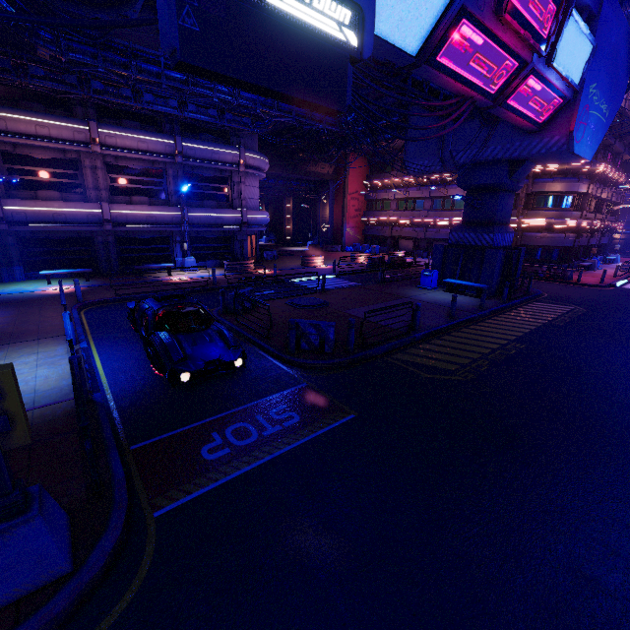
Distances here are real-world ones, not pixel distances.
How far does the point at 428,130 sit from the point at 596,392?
739 inches

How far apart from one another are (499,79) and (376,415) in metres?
12.3

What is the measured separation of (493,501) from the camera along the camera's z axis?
16.3ft

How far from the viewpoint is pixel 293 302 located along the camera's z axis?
1534cm

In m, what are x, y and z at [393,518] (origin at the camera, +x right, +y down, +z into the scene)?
(1.15, 2.99, 4.64)

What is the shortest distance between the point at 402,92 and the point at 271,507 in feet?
52.6

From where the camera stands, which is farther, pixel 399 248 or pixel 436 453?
pixel 399 248

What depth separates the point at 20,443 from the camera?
3.38 meters

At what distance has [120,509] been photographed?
4.45 meters

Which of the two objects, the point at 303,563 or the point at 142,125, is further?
the point at 142,125

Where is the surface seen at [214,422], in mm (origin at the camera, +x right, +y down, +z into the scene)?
(-2145, 2291, 6695)

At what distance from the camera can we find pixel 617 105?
17266 millimetres

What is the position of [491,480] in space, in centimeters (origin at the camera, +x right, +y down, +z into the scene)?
(301, 283, 537)

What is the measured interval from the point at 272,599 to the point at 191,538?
1.37 meters

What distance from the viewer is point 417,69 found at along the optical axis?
9.31 metres

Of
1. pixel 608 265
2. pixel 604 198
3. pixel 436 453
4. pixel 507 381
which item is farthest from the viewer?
pixel 608 265

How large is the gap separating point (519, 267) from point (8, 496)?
2383 cm

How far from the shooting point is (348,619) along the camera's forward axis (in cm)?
345

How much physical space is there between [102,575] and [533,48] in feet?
54.3

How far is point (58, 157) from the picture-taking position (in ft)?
63.1

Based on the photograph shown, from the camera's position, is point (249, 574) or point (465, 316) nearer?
point (249, 574)

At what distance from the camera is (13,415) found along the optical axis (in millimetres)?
3283

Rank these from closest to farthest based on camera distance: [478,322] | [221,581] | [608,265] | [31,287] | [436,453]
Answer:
1. [221,581]
2. [436,453]
3. [478,322]
4. [31,287]
5. [608,265]
